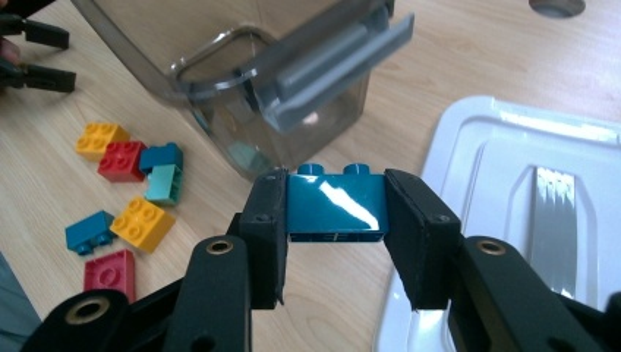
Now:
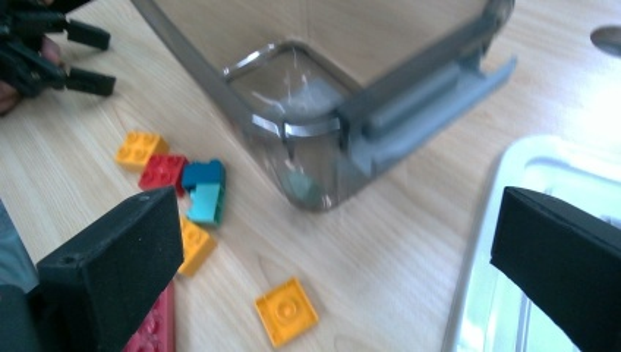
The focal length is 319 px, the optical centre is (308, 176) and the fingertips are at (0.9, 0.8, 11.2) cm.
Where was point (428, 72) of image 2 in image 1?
[330, 32]
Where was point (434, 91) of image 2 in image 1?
[342, 51]
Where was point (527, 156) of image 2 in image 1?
[463, 115]
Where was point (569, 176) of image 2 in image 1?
[503, 132]
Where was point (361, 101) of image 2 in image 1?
[264, 60]
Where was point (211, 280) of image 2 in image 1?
[170, 254]
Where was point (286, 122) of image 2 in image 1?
[192, 85]
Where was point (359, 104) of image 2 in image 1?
[263, 63]
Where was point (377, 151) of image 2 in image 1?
[280, 106]
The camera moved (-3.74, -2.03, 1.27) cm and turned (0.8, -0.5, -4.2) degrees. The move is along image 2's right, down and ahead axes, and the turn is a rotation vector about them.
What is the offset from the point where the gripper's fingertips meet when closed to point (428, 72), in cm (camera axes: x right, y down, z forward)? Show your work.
Match in image 1: (330, 32)
Lens distortion: small
Without the rotation = (330, 32) rotated by (-0.8, 0.5, 4.2) degrees = (343, 39)
Shift in x = 343 - 428 = -85 px
Pixels from centre = 343 - 308 = 35 px
Depth = (focal length * move right - pixels from centre * move ahead) / shift = (319 * (-3.74) - 35 * 1.27) / (-85) = (-1193.06 - 44.45) / (-85) = -1237.51 / (-85) = 14.6 cm
Right of the camera = (x - centre x) * depth / focal length = (428 - 308) * 14.6 / 319 = 5.5 cm
Down from the camera = (y - centre y) * depth / focal length = (72 - 176) * 14.6 / 319 = -4.8 cm
Offset = (right, down, depth) - fingertips = (5.5, -4.8, 14.6) - (0.9, 0.8, 11.2) = (4.6, -5.6, 3.4) cm
Between the fingers? no
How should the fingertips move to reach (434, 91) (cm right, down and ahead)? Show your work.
Match in image 1: (342, 51)
Lens distortion: small
Without the rotation = (342, 51) rotated by (-0.8, 0.5, 4.2) degrees = (353, 59)
Shift in x = 353 - 434 = -81 px
Pixels from centre = 353 - 308 = 45 px
Depth = (focal length * move right - pixels from centre * move ahead) / shift = (319 * (-3.74) - 45 * 1.27) / (-81) = (-1193.06 - 57.15) / (-81) = -1250.21 / (-81) = 15.4 cm
Right of the camera = (x - centre x) * depth / focal length = (434 - 308) * 15.4 / 319 = 6.1 cm
Down from the camera = (y - centre y) * depth / focal length = (91 - 176) * 15.4 / 319 = -4.1 cm
Offset = (right, down, depth) - fingertips = (6.1, -4.1, 15.4) - (0.9, 0.8, 11.2) = (5.2, -4.9, 4.2) cm
Between the fingers? no
